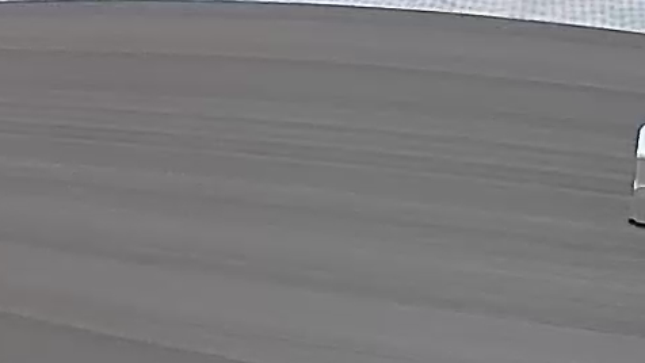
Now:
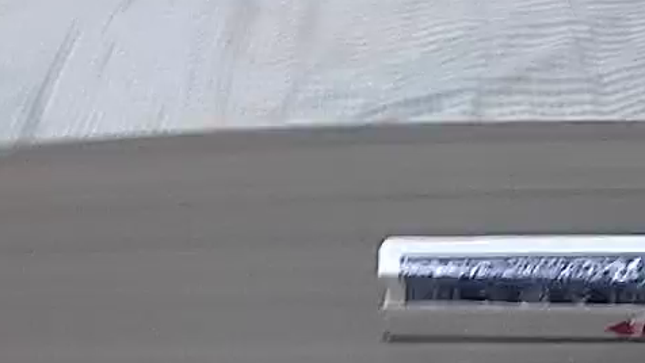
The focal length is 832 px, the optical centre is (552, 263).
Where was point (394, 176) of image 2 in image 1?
out of view
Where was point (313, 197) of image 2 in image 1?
[562, 85]
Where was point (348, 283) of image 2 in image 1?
[594, 168]
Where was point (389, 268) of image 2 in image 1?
out of view
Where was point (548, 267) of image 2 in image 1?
out of view
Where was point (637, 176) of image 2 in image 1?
out of view
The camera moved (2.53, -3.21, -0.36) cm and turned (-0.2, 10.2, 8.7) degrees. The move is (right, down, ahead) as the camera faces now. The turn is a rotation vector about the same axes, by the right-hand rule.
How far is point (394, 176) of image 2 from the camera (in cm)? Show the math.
In image 1: out of view, so can't triangulate
Depth by eye ≈ 26.8 cm
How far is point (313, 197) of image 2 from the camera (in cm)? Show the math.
In image 1: (562, 85)
Lens distortion: too large to triangulate
Depth by eye ≈ 25.9 cm
